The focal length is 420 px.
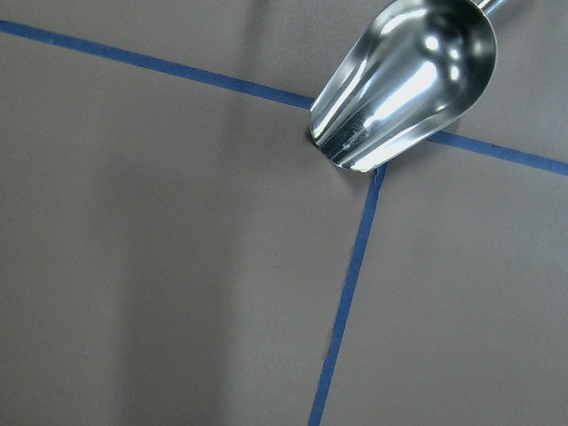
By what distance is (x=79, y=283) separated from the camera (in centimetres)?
35.6

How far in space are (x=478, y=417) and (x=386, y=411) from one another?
0.08 metres

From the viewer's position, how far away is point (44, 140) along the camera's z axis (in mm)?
349

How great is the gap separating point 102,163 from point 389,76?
24.4 cm

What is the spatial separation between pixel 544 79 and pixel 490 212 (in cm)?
12.1

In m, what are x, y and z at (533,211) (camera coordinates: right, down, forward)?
(0.213, -0.001, 0.356)

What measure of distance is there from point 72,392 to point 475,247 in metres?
0.37

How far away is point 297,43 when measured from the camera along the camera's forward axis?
0.35 metres

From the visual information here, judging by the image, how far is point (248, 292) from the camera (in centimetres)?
35.8

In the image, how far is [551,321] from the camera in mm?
362

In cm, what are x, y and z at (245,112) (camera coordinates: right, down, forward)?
(-3.2, -8.4, 35.0)

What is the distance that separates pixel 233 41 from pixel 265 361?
0.27 meters

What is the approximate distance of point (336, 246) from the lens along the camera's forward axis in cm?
35.7

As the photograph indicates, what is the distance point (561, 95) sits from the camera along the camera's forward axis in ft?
1.15

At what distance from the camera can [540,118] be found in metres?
0.35

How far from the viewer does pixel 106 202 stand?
1.157ft

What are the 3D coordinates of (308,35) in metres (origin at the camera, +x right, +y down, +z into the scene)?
(0.020, -0.147, 0.347)

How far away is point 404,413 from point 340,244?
0.522 ft
